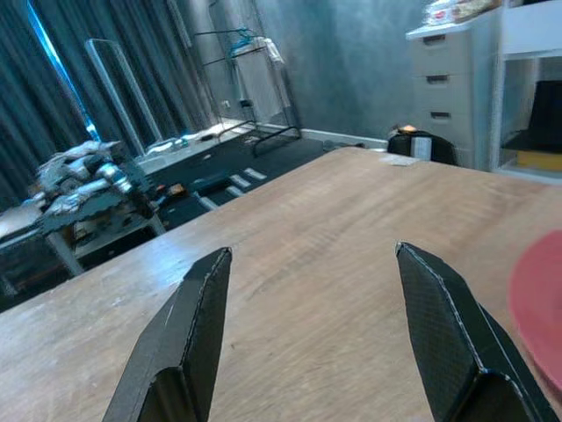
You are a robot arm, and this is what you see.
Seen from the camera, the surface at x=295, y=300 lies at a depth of 0.317 m.
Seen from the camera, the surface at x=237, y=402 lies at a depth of 0.241 m.
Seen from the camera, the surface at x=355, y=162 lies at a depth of 0.581 m.
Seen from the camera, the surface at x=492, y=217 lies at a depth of 0.349 m.
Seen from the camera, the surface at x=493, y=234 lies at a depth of 0.325 m.
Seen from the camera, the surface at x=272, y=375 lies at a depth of 0.253 m.
